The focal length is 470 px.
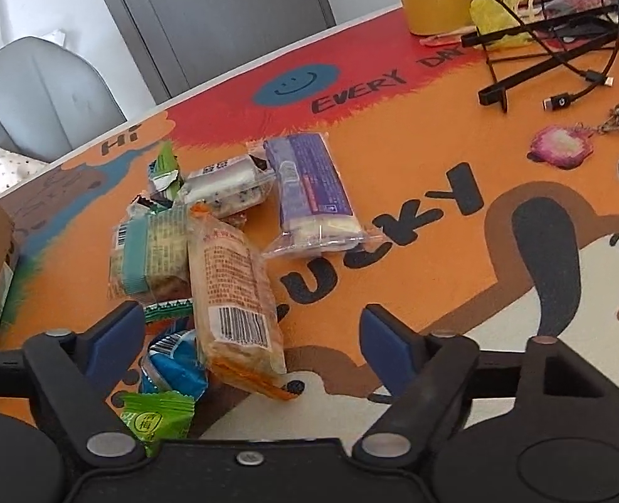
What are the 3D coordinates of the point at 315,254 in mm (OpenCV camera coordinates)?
(3, 2, 259)

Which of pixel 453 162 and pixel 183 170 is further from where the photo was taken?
pixel 183 170

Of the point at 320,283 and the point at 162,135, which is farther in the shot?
the point at 162,135

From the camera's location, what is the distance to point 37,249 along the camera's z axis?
38.7 centimetres

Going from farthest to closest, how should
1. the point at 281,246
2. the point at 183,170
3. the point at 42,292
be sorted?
1. the point at 183,170
2. the point at 42,292
3. the point at 281,246

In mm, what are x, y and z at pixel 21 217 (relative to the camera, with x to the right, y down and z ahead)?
(-323, -32, 456)

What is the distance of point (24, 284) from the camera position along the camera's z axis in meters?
0.352

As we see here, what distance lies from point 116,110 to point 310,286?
84.7cm

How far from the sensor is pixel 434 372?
8.3 centimetres

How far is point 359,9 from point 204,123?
1.412 metres

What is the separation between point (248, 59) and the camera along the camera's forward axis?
1.915 m

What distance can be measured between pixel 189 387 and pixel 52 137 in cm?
92.3

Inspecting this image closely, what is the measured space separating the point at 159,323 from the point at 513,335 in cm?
18.0

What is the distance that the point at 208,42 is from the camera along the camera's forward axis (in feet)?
5.948

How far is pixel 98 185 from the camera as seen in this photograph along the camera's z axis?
0.445m

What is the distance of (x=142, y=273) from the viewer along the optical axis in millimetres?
234

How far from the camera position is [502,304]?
214 millimetres

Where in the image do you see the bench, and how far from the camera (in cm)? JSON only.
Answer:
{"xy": [518, 285], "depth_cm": 21.8}
